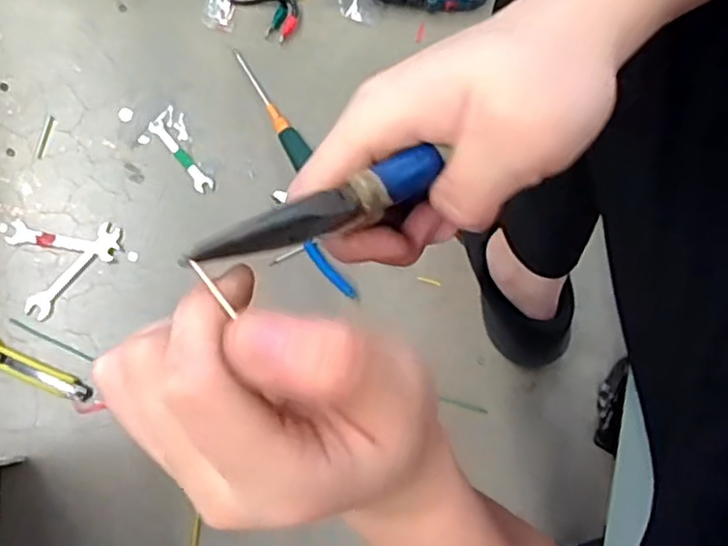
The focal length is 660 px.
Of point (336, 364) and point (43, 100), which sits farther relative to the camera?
point (43, 100)

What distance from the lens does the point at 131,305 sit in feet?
2.62

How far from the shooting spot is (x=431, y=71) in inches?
9.24

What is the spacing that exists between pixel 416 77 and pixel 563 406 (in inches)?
25.76

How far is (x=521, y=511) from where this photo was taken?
781mm

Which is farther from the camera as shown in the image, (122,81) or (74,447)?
(122,81)

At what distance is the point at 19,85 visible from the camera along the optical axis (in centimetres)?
85.4

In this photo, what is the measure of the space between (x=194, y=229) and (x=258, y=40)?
0.906 feet

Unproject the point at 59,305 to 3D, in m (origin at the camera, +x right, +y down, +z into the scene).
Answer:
(-0.375, 0.040, 0.800)

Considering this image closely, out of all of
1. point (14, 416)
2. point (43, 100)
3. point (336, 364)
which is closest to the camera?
point (336, 364)

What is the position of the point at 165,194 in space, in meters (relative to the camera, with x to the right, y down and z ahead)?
(-0.253, -0.100, 0.831)

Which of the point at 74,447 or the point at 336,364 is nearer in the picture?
the point at 336,364

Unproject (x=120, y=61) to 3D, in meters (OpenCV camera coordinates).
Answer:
(-0.326, -0.283, 0.864)

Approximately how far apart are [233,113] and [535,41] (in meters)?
0.67

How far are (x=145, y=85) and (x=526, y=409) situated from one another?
0.64m

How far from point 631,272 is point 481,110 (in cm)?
36.0

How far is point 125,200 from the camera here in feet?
2.72

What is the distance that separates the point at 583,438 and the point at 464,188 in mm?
649

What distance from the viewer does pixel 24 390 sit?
0.78 meters

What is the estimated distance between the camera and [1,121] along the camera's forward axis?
84.3 centimetres

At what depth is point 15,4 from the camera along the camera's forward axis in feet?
2.85

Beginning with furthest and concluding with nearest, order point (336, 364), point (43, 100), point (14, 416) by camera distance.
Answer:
point (43, 100)
point (14, 416)
point (336, 364)

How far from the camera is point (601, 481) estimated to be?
789mm
